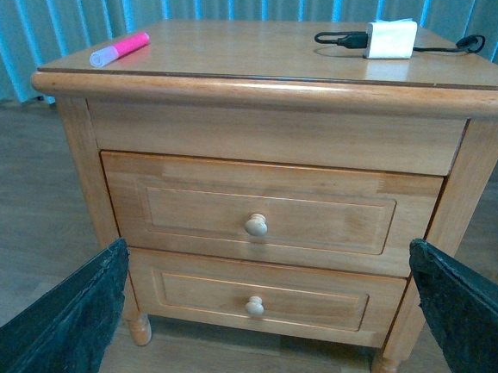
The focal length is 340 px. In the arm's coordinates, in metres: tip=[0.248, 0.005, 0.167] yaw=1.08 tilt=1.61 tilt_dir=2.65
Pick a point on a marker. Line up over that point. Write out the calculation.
Marker: at (120, 48)
Going straight down, the gripper lands: below the image
Gap right in the image ≈ -0.136 m
Gap up in the image ≈ 0.320 m
Image right, in the arm's axes = (cos(yaw), sin(yaw)) = (cos(1.08), sin(1.08)) = (0.471, 0.882)
Image up, in the arm's axes = (-sin(yaw), cos(yaw)) = (-0.882, 0.471)
Move = gap right × image right + gap up × image up = -0.136 × (0.471, 0.882) + 0.320 × (-0.882, 0.471) = (-0.346, 0.031) m
Goal = tip + move = (0.248, 0.005) + (-0.346, 0.031) = (-0.098, 0.036) m
Length of the move = √((-0.346)² + 0.031²) = 0.347 m
Lined up before moving (within 0.02 m)? 0.347 ≥ 0.02, so no
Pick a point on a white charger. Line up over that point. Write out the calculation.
White charger: at (392, 40)
Going straight down, the gripper lands: below the image
Gap right in the image ≈ 0.159 m
Gap up in the image ≈ 0.306 m
Image right, in the arm's axes = (cos(yaw), sin(yaw)) = (cos(1.08), sin(1.08)) = (0.471, 0.882)
Image up, in the arm's axes = (-sin(yaw), cos(yaw)) = (-0.882, 0.471)
Move = gap right × image right + gap up × image up = 0.159 × (0.471, 0.882) + 0.306 × (-0.882, 0.471) = (-0.195, 0.284) m
Goal = tip + move = (0.248, 0.005) + (-0.195, 0.284) = (0.053, 0.289) m
Length of the move = √((-0.195)² + 0.284²) = 0.345 m
Lined up before moving (within 0.02 m)? 0.345 ≥ 0.02, so no
